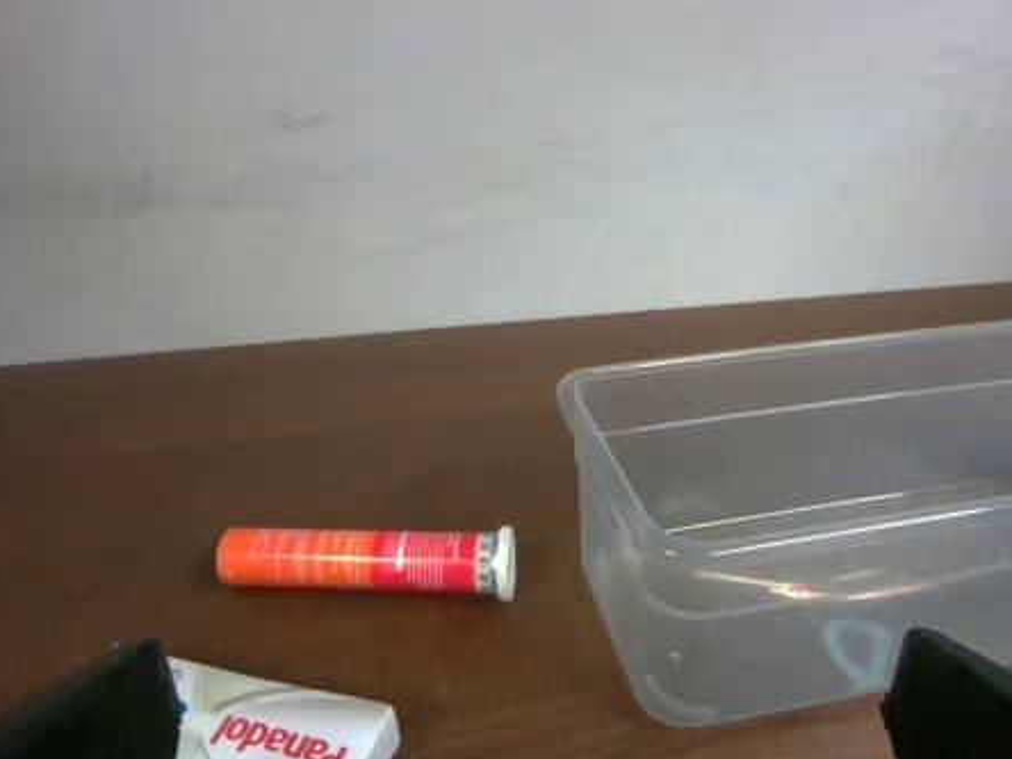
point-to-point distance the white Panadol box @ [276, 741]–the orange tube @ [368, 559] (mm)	102
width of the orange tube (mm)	27
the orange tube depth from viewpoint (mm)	342
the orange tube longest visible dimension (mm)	143
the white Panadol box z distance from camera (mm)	251
